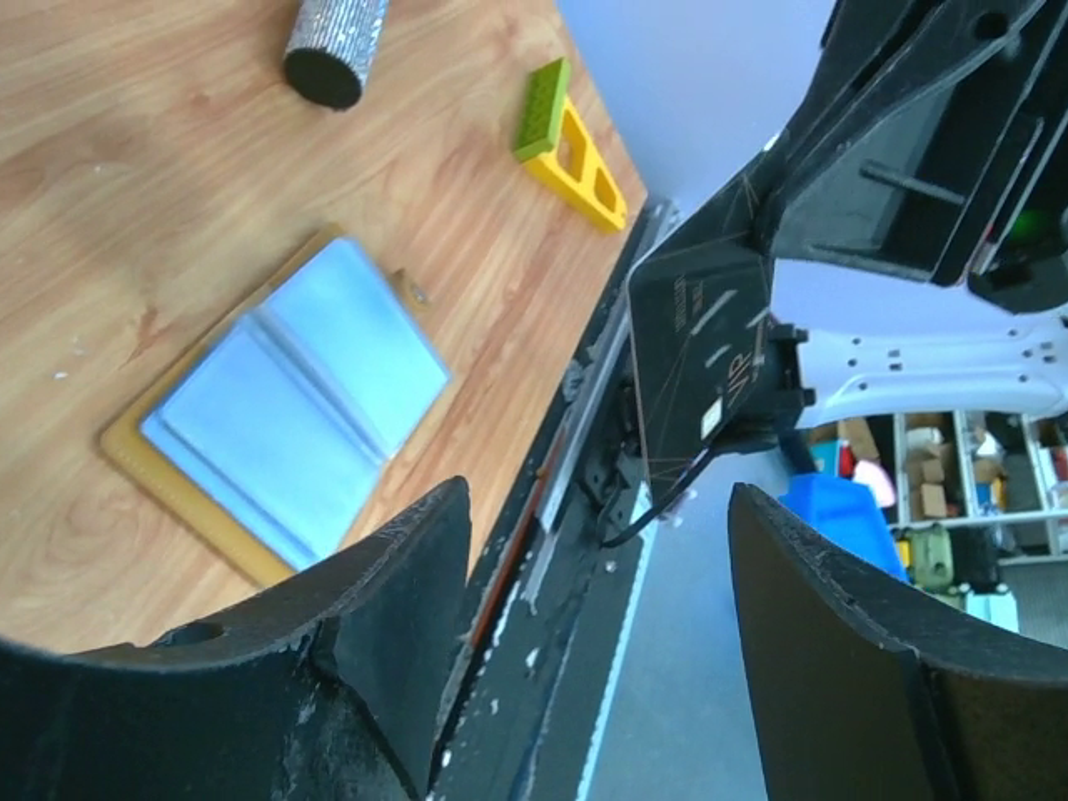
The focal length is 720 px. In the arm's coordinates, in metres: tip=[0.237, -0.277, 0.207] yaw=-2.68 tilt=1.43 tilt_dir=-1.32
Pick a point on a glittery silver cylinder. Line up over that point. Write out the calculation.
Glittery silver cylinder: at (329, 54)
Going straight down, the gripper lands at: (121, 583)
Offset right in the image ≈ 0.010 m
Offset up in the image ≈ 0.246 m
Image right, in the arm's axes = (cos(yaw), sin(yaw)) = (cos(-2.68), sin(-2.68)) = (-0.895, -0.445)
Image up, in the arm's axes = (-sin(yaw), cos(yaw)) = (0.445, -0.895)
Move = offset right * image right + offset up * image up = 0.010 * (-0.895, -0.445) + 0.246 * (0.445, -0.895) = (0.101, -0.225) m
Goal = tip + move = (0.237, -0.277) + (0.101, -0.225) = (0.338, -0.502) m
Distance to move = sqrt(0.101^2 + (-0.225)^2) = 0.247 m
Lined up already (within 0.02 m)? 0.247 >= 0.02, so no
